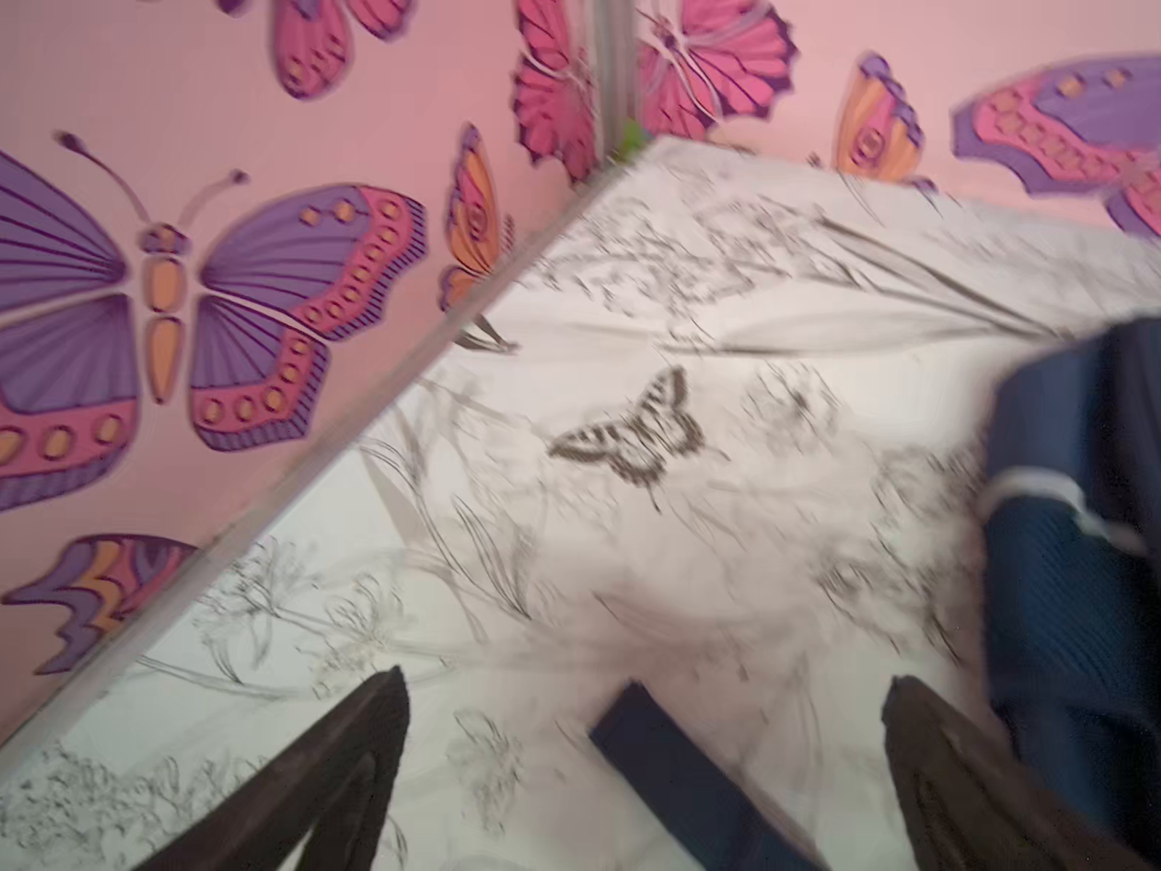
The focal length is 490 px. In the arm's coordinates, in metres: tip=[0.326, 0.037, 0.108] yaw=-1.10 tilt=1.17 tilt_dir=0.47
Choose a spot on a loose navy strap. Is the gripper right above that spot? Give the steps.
Loose navy strap: at (674, 761)
Going straight down, the gripper lands at: (650, 775)
Error right in the image ~ 0.008 m
Error up in the image ~ 0.005 m
Image right, in the arm's axes = (cos(yaw), sin(yaw)) = (cos(-1.10), sin(-1.10)) = (0.454, -0.891)
Image up, in the arm's axes = (-sin(yaw), cos(yaw)) = (0.891, 0.454)
Move = error right * image right + error up * image up = 0.008 * (0.454, -0.891) + 0.005 * (0.891, 0.454) = (0.008, -0.005) m
Target = tip + move = (0.326, 0.037) + (0.008, -0.005) = (0.334, 0.032) m
Distance to move = sqrt(0.008**2 + (-0.005)**2) = 0.009 m
Lined up (within 0.02 m)? 0.009 < 0.02, so yes
